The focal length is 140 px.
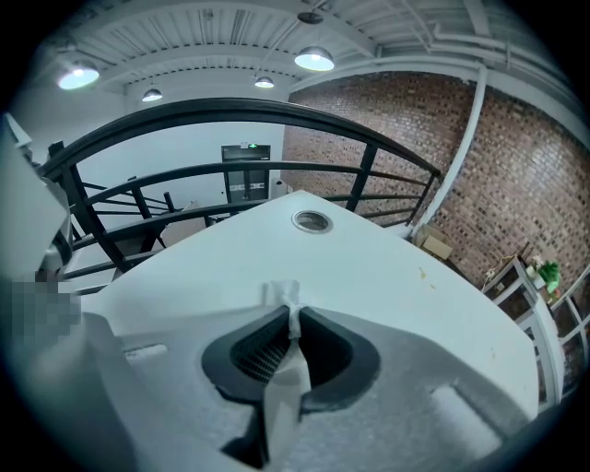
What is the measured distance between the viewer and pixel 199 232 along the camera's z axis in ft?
0.54

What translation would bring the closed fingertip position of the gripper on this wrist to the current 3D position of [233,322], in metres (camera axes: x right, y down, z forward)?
(-0.050, 0.024, 0.003)

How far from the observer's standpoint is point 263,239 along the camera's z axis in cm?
17.2

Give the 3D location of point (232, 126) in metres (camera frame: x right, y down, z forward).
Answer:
(-2.197, -3.863, 3.856)

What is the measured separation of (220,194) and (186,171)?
17.898 ft

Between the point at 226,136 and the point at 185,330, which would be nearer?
the point at 185,330

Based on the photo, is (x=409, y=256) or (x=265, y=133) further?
(x=265, y=133)

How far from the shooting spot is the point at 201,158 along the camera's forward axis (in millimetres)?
3950

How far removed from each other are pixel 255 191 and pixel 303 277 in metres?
6.56

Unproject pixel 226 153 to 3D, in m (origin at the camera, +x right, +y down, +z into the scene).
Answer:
(-2.599, -3.144, 4.434)

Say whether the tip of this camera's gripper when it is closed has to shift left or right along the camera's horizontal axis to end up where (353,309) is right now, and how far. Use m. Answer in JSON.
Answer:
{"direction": "right", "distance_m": 0.061}

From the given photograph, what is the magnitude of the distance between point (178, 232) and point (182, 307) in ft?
14.39

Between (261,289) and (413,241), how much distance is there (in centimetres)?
212.6

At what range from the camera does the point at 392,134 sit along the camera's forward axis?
164.3 cm

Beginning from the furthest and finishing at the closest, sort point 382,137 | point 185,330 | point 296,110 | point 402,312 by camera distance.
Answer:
point 382,137 → point 296,110 → point 402,312 → point 185,330

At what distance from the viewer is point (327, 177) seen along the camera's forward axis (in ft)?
10.88

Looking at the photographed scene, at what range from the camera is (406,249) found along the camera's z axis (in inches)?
7.68

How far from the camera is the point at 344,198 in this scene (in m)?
0.83

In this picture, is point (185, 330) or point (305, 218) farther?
point (305, 218)

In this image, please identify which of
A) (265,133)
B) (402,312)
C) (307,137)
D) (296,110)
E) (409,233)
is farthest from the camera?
(265,133)

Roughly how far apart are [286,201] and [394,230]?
178.4cm

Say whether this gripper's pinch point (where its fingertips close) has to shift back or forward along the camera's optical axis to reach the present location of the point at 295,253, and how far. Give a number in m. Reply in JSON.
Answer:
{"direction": "forward", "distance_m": 0.056}

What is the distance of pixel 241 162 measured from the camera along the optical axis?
463 mm

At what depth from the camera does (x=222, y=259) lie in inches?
5.51

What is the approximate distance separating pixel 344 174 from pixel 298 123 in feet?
9.08

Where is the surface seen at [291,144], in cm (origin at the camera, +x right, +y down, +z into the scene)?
(-14.9, -337.9, 449.8)

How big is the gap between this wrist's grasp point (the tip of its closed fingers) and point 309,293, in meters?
0.03
